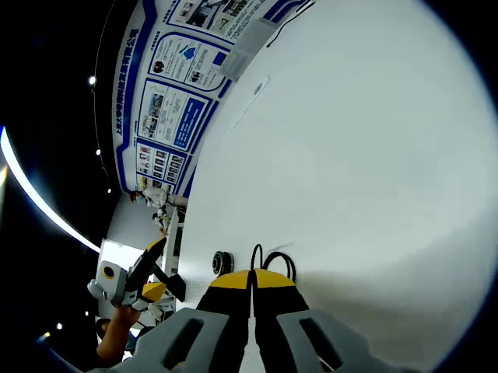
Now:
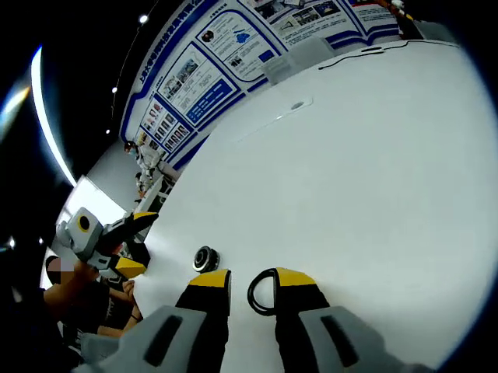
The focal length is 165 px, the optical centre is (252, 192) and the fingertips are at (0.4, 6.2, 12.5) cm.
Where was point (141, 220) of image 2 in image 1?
[154, 249]
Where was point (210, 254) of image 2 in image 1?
[223, 258]
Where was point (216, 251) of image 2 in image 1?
[229, 252]
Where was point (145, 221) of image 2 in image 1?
[158, 248]
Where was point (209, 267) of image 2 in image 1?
[225, 270]
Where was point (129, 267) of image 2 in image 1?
[152, 289]
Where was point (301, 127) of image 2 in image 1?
[267, 106]
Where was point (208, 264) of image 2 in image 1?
[223, 267]
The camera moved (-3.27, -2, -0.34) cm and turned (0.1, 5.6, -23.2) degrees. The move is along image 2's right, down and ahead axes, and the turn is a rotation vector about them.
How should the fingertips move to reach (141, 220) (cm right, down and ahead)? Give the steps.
Match in image 1: (154, 249)
Lens distortion: large, but it has little effect on this depth
Without the rotation = (154, 249) rotated by (-0.1, -5.6, 23.2) degrees = (115, 204)
Disparity in x = 115 - 141 = -26 px
Pixels from centre = 115 - 252 = -137 px
Depth = (focal length × move right - pixels from centre × move ahead) / disparity = (165 × (-3.27) - (-137) × (-0.34)) / (-26) = (-539.55 - 46.58) / (-26) = -586.13 / (-26) = 22.5 cm
Right of the camera ≈ -18.3 cm
Down from the camera ≈ 4.6 cm
Offset = (right, down, depth) - fingertips = (-18.3, 4.6, 22.5) - (0.4, 6.2, 12.5) = (-18.7, -1.6, 10.0) cm
Between the fingers? no
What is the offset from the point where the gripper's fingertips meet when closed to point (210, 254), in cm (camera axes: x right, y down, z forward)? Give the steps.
Match in image 1: (223, 258)
Lens distortion: small
Without the rotation = (223, 258) rotated by (-0.1, -5.6, 23.2) degrees = (182, 240)
Disparity in x = 182 - 210 = -28 px
Pixels from centre = 182 - 252 = -70 px
Depth = (focal length × move right - pixels from centre × move ahead) / disparity = (165 × (-3.27) - (-70) × (-0.34)) / (-28) = (-539.55 - 23.8) / (-28) = -563.35 / (-28) = 20.1 cm
Right of the camera ≈ -5.5 cm
Down from the camera ≈ 8.2 cm
Offset = (right, down, depth) - fingertips = (-5.5, 8.2, 20.1) - (0.4, 6.2, 12.5) = (-5.9, 2.0, 7.6) cm
Between the fingers? no
